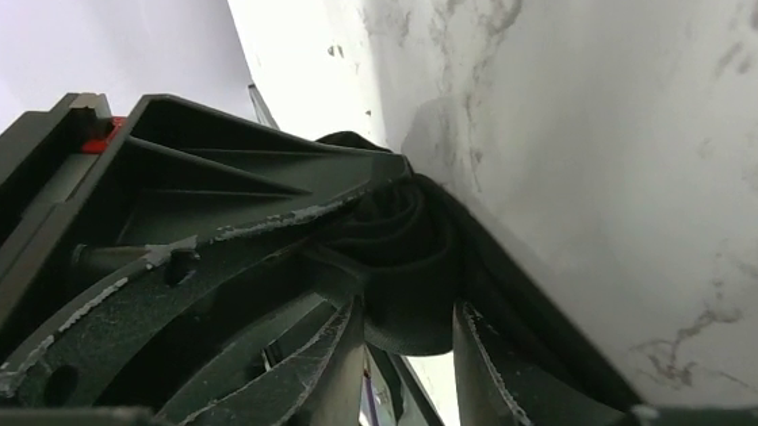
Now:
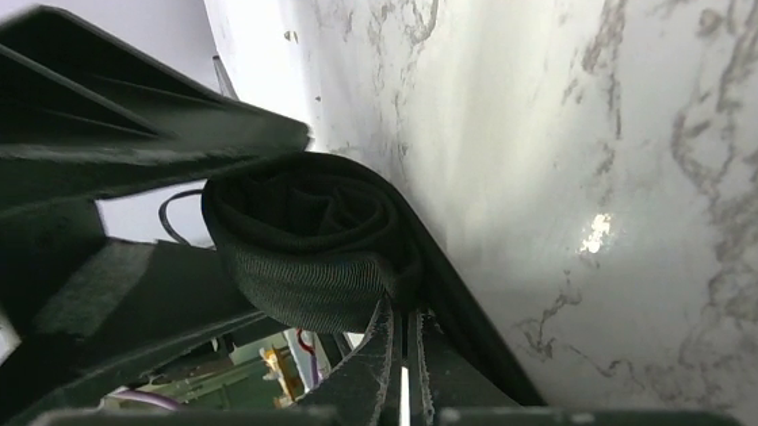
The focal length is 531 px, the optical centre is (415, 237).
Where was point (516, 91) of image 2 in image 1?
[641, 70]
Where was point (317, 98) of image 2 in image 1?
[367, 112]
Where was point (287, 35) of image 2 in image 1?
[331, 51]
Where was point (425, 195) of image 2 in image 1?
[507, 205]
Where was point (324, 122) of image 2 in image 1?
[376, 137]
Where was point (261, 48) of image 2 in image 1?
[301, 68]
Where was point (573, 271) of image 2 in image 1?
[727, 282]
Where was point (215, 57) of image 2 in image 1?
[251, 86]
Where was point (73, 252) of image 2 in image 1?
moved
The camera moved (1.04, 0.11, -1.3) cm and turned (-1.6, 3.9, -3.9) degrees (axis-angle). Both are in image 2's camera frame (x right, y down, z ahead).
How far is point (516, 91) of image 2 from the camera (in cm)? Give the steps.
Match in image 1: (641, 70)
Lens distortion: small
With the camera's turn undone = (641, 70) rotated by (1.6, -3.9, 3.9) degrees = (612, 73)
Disparity in x = 612 - 516 = 96 px
Pixels from centre = 612 - 415 = 197 px
Depth = (focal length * move right - pixels from centre * move ahead) / disparity = (531 * 1.04 - 197 * (-1.3)) / 96 = (552.24 - (-256.1)) / 96 = 808.34 / 96 = 8.4 cm
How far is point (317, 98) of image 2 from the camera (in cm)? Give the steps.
Match in image 1: (367, 112)
Lens distortion: small
With the camera's turn undone = (367, 112) rotated by (1.6, -3.9, 3.9) degrees = (339, 91)
Disparity in x = 339 - 317 = 22 px
Pixels from centre = 339 - 415 = -76 px
Depth = (focal length * move right - pixels from centre * move ahead) / disparity = (531 * 1.04 - (-76) * (-1.3)) / 22 = (552.24 - 98.8) / 22 = 453.44 / 22 = 20.6 cm
